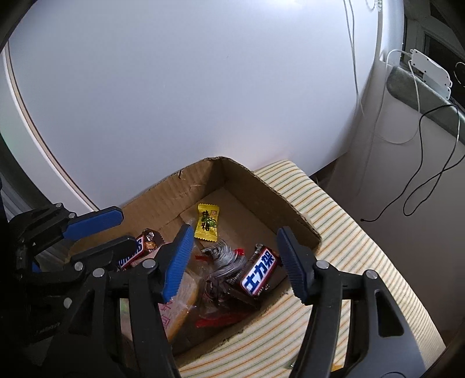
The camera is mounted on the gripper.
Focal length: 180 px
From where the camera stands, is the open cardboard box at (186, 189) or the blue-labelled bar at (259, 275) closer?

blue-labelled bar

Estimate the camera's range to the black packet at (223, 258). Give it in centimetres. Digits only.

17.0

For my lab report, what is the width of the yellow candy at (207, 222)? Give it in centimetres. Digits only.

2.5

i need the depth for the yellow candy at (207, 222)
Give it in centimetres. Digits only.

21.5

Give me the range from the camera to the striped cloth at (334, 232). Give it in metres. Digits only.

0.204

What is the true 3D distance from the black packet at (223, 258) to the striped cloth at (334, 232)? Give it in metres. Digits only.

0.147

